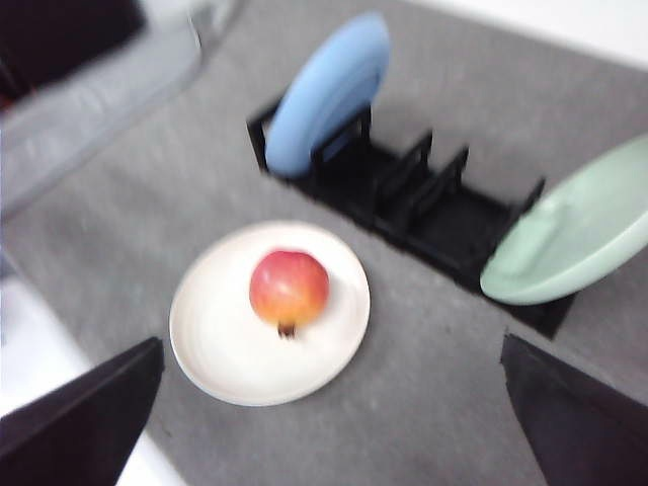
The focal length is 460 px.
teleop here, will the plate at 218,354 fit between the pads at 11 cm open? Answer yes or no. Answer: No
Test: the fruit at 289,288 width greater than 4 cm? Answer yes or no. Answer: Yes
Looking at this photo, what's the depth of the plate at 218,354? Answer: 45.7 cm
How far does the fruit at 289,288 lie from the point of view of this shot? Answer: 42.4 cm
